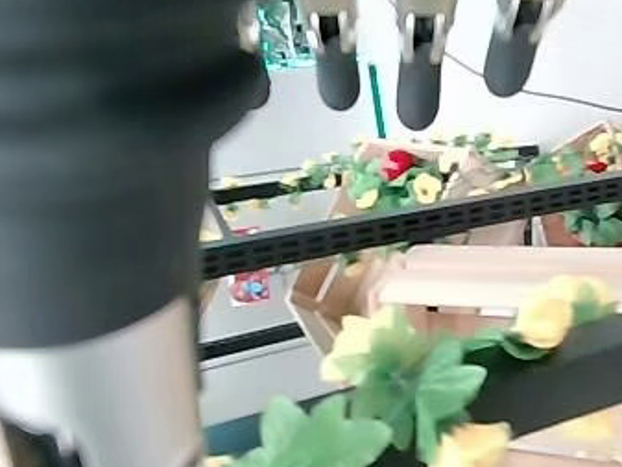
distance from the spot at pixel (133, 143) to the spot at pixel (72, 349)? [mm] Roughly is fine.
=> 25 millimeters.
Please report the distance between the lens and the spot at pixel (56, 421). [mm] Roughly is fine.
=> 70 millimeters.
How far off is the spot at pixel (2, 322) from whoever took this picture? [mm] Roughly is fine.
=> 63 millimeters.
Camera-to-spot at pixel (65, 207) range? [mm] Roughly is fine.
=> 57 millimeters.
